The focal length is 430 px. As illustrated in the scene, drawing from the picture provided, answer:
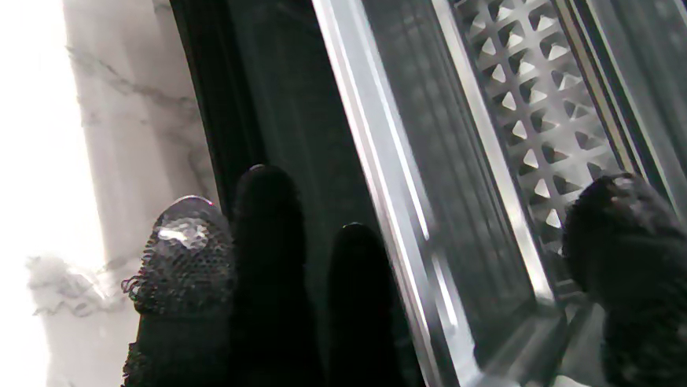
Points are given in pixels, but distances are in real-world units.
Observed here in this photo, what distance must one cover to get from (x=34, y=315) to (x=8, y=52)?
0.088 meters

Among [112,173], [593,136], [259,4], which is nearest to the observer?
[112,173]

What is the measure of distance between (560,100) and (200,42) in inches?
8.18

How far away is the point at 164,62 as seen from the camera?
0.657ft

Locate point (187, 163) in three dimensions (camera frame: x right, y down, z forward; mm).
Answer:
(-67, -13, 190)

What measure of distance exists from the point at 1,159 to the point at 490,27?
274 mm

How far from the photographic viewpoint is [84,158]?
6.18 inches

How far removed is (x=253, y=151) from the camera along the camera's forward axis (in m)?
0.177

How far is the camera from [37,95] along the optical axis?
0.152m

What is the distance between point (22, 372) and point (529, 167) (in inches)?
10.53

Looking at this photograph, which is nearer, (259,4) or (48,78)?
(48,78)

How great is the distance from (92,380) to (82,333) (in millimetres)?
15

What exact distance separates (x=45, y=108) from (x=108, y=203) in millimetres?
38

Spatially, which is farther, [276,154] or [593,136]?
[593,136]

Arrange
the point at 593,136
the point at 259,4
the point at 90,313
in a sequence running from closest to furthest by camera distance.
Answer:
the point at 90,313 < the point at 259,4 < the point at 593,136

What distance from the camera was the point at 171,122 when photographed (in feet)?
0.629

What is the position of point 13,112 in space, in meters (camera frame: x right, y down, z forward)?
(-0.106, -0.026, 0.145)

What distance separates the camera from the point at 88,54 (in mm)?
173

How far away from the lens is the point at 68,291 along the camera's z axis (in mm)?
138

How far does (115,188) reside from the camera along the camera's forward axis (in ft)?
0.530

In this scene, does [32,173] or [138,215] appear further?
[138,215]

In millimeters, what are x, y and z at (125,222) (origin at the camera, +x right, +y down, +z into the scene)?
(-78, 11, 160)

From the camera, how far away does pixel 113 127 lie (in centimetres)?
17.0
